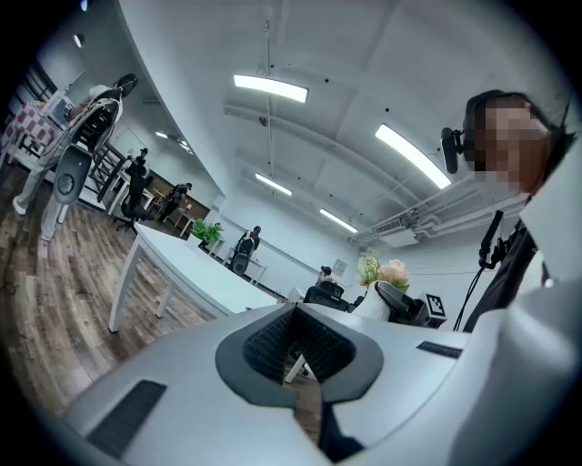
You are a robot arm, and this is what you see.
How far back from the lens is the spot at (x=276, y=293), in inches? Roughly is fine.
Approx. 174 inches.
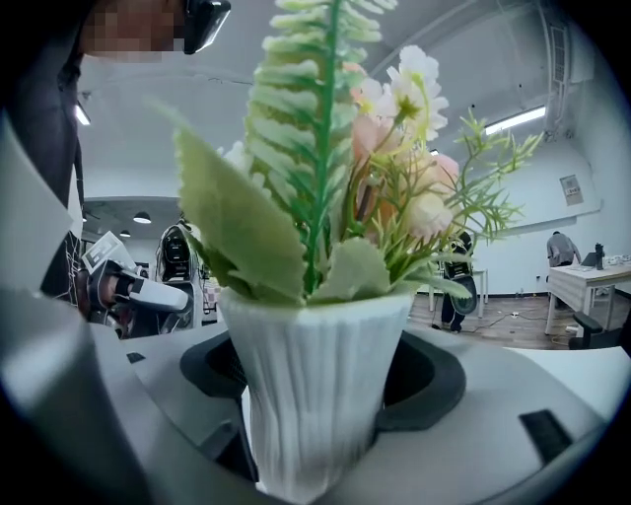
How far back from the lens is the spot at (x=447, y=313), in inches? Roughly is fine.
Approx. 67 inches.
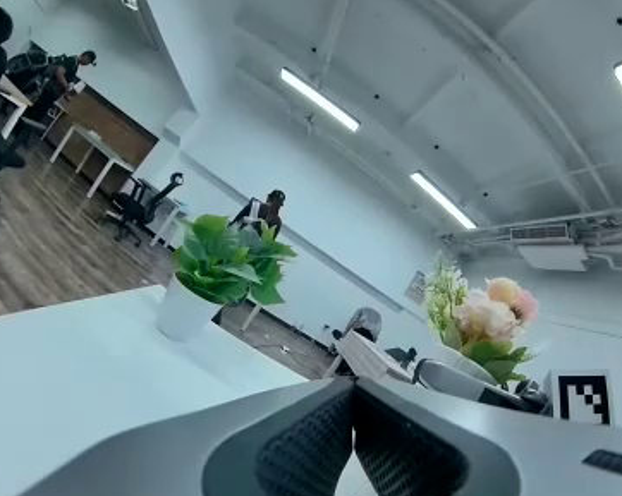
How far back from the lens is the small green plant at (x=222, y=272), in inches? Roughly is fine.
Approx. 18 inches.
